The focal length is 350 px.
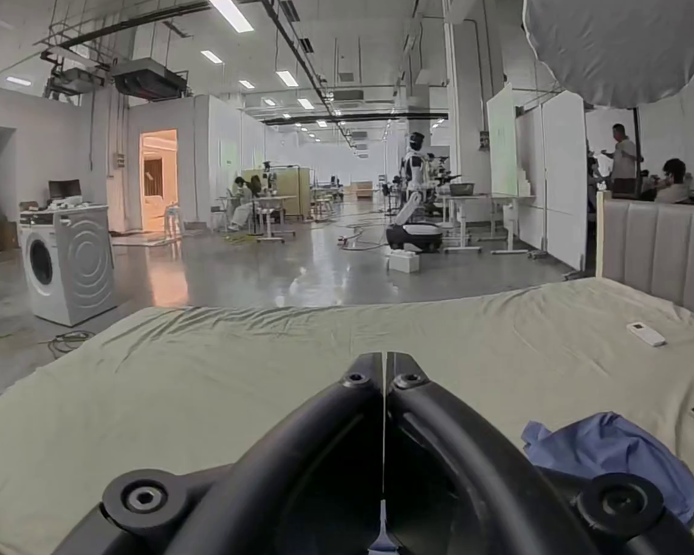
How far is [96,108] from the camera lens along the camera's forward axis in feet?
19.660

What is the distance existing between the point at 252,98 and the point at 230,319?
7869mm

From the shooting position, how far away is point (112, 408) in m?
0.644

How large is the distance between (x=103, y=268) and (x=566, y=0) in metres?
3.388

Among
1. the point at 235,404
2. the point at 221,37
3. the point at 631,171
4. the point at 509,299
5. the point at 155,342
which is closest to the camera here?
the point at 235,404

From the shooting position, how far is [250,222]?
694.3 cm

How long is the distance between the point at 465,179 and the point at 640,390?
5.910m

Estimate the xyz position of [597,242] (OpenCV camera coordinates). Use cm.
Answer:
(109.1, -10.5, 124.9)

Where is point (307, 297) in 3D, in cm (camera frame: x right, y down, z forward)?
(-34.1, 17.7, 303.1)

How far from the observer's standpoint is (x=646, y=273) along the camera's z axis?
959mm

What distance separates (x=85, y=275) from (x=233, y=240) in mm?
3951

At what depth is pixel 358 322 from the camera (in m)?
1.149

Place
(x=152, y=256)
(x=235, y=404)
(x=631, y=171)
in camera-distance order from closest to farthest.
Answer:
(x=235, y=404), (x=631, y=171), (x=152, y=256)

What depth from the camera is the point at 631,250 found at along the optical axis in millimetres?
1031

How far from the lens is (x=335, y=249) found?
505.2cm

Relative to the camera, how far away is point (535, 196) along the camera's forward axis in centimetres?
365.2

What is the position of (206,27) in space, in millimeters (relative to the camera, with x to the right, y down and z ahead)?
(-3584, -5736, 6361)

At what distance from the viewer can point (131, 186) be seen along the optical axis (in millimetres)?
7014

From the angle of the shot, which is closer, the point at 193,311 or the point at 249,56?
the point at 193,311

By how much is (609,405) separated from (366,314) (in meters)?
0.828

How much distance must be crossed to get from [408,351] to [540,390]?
369 millimetres

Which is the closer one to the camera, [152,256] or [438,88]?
[152,256]

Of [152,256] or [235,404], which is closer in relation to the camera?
[235,404]
